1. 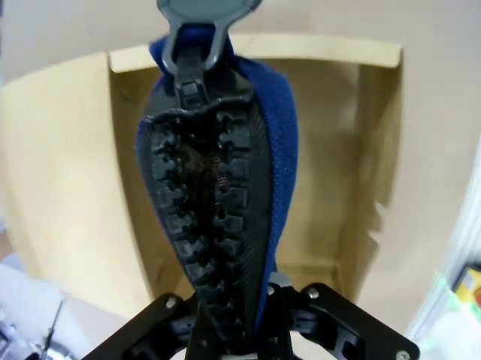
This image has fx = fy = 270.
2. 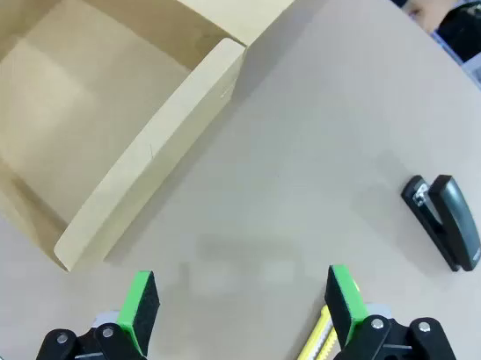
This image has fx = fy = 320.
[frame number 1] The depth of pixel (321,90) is 8.6 inches.
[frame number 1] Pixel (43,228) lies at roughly 8.8 inches from the camera.
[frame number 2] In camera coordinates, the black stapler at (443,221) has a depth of 10.4 inches.
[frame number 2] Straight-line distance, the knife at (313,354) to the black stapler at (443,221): 7.0 inches.
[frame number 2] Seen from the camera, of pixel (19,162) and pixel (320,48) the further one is pixel (320,48).
